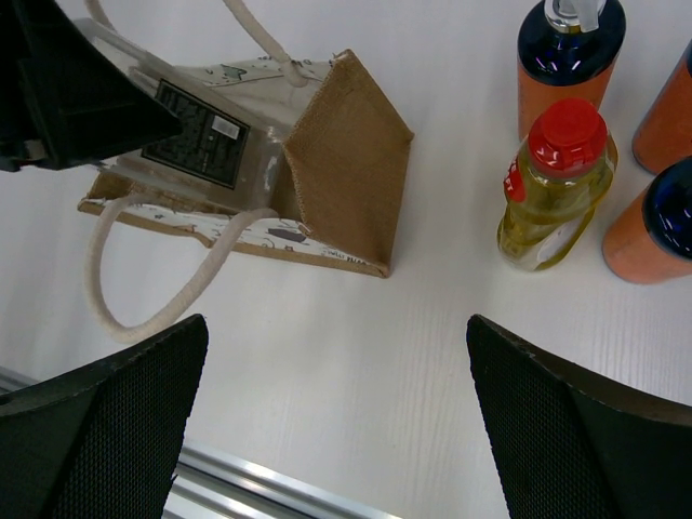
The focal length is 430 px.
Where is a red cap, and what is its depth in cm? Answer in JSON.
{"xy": [568, 137], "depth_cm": 16.3}
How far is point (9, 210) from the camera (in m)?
0.639
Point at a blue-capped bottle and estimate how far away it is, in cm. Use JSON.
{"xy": [570, 38], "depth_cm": 21.9}
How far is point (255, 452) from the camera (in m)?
0.426
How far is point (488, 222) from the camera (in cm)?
36.7
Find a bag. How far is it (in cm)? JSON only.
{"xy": [332, 215], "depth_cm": 29.5}
